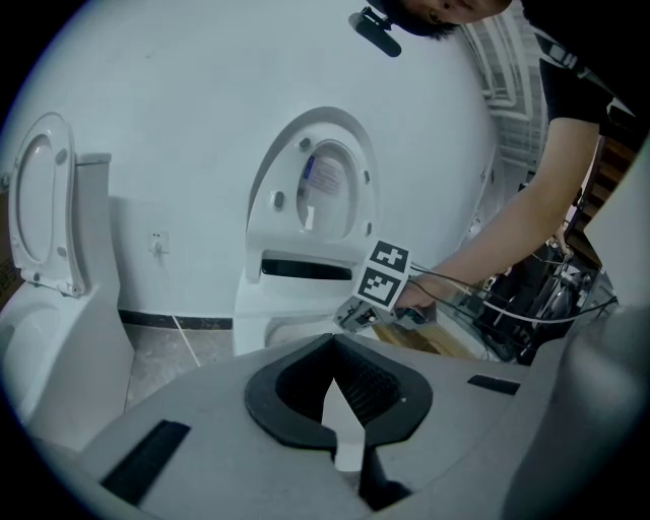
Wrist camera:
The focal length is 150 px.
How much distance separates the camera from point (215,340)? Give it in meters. about 0.575 m
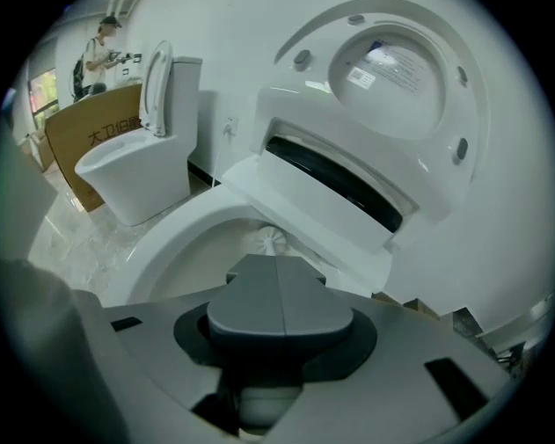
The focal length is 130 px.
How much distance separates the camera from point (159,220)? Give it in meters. about 0.589 m
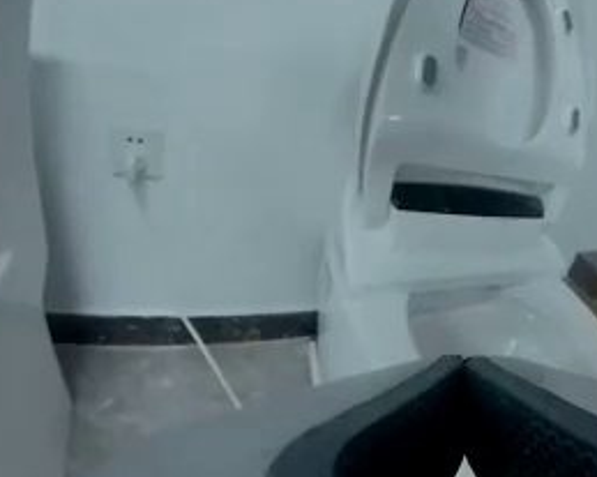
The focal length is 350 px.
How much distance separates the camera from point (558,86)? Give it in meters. about 0.416 m
